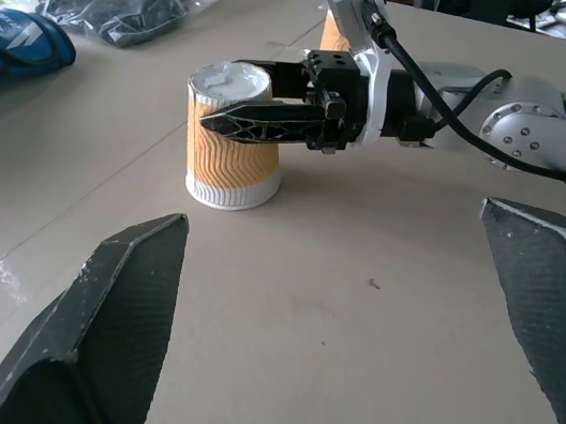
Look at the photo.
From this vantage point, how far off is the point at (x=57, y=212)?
29.7 cm, roughly.
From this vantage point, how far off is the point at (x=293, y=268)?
26.9 cm, roughly.
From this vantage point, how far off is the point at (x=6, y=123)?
37.6 cm, roughly.
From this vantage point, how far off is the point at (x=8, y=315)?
23.6 cm, roughly.
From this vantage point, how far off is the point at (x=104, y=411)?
6.5 cm, roughly.
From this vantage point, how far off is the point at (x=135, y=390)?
7.3 cm, roughly.
